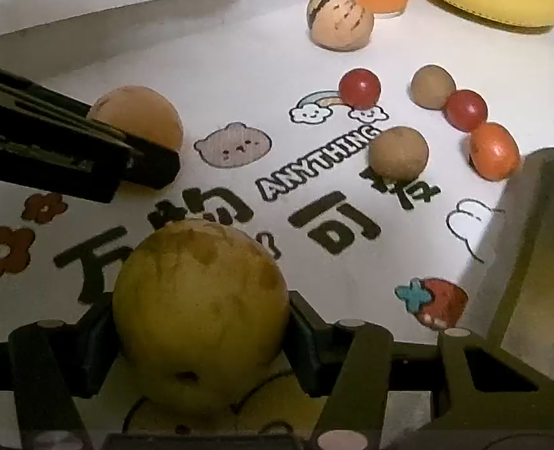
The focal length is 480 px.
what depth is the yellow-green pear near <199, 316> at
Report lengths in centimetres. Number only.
10.6
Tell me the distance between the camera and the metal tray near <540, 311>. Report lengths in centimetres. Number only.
17.9
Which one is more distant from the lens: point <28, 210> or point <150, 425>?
point <28, 210>
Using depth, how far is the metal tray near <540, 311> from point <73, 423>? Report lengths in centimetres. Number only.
18.3
